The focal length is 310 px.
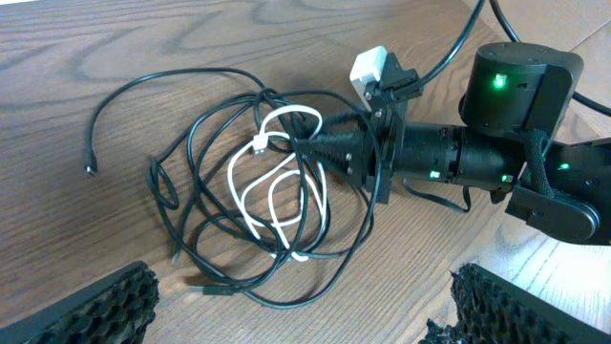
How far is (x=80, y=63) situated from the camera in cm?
31.7

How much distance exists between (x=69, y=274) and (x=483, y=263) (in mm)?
435

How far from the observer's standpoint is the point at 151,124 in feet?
1.033

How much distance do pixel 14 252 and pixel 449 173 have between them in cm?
35.2

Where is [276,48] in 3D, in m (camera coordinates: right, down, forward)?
(-0.043, -0.173, 0.431)

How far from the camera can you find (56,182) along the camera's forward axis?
0.855 feet

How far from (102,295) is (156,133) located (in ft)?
0.887

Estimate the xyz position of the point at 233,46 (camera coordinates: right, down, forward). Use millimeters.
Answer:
(-97, -165, 404)

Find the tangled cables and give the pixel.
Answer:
(260, 143)

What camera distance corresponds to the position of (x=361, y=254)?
0.332 m

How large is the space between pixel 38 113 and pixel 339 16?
0.437m

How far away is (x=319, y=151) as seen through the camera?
32.5 centimetres

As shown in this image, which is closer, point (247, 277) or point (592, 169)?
point (592, 169)

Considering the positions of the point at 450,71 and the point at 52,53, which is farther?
the point at 450,71

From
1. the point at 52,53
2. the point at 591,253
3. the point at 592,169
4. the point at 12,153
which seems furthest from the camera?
the point at 591,253

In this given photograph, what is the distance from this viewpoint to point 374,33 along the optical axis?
535 millimetres

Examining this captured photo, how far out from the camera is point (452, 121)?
499 mm

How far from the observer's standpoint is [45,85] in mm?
294
